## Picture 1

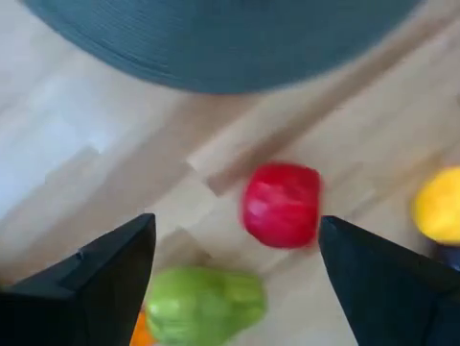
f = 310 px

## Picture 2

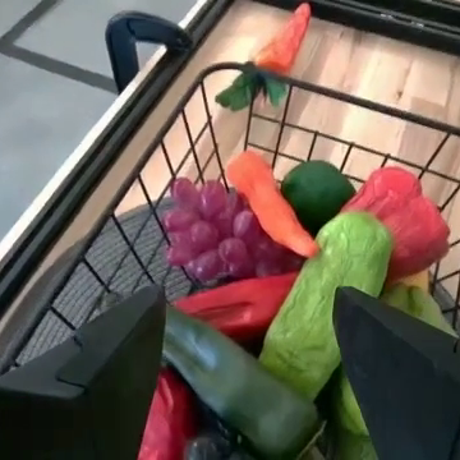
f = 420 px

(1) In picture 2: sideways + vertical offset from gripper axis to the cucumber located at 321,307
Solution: 41 mm right and 51 mm down.
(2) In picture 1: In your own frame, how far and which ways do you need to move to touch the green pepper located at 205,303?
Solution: 18 mm left, 118 mm down and 94 mm forward.
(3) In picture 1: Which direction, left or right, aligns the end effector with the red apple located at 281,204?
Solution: Right.
